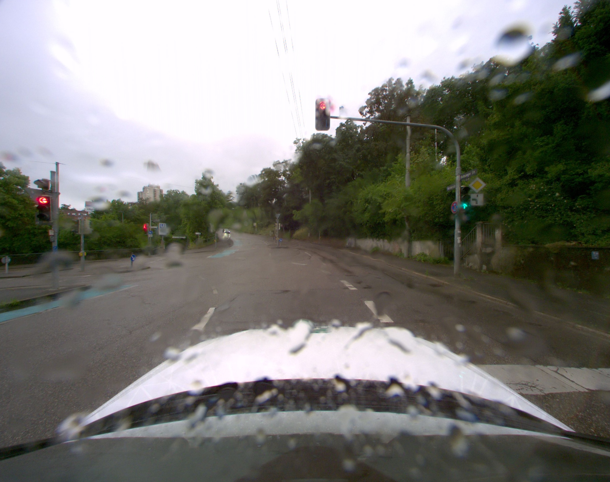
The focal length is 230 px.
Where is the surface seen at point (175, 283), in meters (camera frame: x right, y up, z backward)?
(-5.03, -1.62, -8.57)

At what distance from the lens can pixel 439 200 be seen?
35.7 feet

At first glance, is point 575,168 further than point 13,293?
No

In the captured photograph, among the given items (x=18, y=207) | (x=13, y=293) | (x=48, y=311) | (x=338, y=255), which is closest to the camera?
(x=48, y=311)

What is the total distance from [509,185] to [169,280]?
13364mm

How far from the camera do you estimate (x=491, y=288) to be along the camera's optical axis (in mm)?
6562

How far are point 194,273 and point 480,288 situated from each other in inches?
447

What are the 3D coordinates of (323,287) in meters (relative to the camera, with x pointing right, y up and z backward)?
(0.46, -1.48, -7.14)

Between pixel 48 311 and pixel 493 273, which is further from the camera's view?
pixel 493 273

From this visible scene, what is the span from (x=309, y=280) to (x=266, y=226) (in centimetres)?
6217

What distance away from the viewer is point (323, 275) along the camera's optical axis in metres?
9.37

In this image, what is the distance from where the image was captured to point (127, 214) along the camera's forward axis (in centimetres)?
6725

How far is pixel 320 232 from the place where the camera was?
33749mm

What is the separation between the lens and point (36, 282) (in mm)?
10651

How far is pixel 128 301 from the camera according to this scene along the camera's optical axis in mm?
6163

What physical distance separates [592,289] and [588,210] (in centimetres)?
214

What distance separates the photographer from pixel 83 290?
26.2ft

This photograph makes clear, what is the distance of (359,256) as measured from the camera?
57.7ft

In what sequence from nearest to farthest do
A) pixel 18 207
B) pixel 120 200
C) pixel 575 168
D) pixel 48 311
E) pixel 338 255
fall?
pixel 48 311 → pixel 575 168 → pixel 338 255 → pixel 18 207 → pixel 120 200

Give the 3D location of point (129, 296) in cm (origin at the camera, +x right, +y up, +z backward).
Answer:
(-537, -166, -680)

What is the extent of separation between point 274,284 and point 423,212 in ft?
27.7

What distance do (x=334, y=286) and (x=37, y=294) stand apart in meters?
9.28

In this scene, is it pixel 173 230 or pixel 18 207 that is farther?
pixel 173 230
